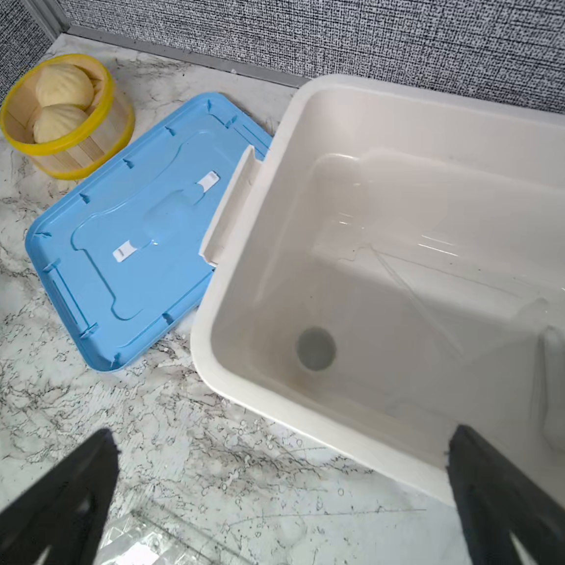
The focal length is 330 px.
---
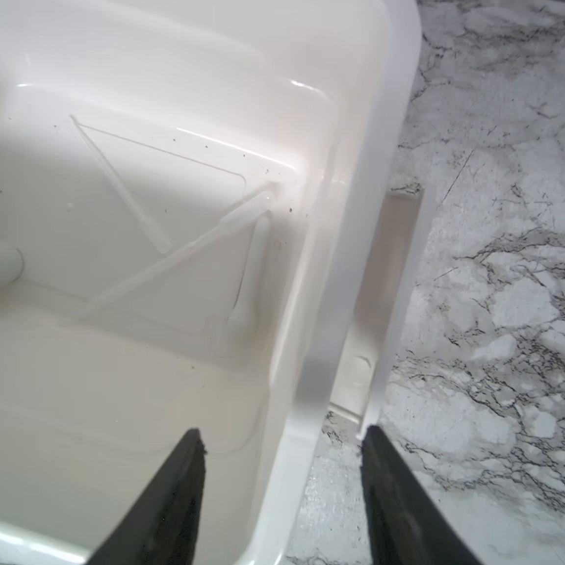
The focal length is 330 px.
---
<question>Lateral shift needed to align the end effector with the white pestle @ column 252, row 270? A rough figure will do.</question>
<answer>left 2 cm</answer>
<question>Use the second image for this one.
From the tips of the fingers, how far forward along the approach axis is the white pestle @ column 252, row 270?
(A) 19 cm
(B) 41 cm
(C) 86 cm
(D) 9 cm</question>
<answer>A</answer>
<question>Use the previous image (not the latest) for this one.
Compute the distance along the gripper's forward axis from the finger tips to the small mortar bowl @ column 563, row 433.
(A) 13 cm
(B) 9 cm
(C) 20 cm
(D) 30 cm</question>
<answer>A</answer>
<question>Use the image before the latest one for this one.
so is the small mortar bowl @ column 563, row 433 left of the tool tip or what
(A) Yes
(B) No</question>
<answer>B</answer>
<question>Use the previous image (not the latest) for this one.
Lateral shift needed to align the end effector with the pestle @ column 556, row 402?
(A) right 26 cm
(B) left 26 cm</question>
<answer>A</answer>
